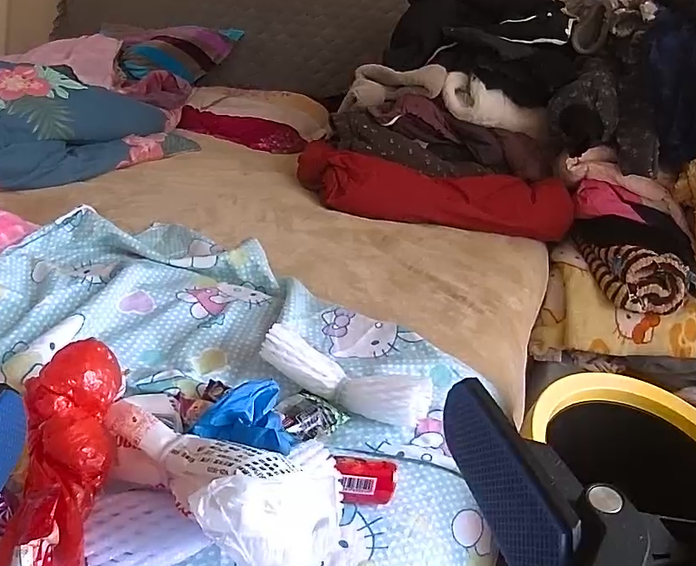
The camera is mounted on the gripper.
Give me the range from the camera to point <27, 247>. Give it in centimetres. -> 50.9 centimetres
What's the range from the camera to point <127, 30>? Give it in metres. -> 1.695 metres
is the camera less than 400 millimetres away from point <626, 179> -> nope
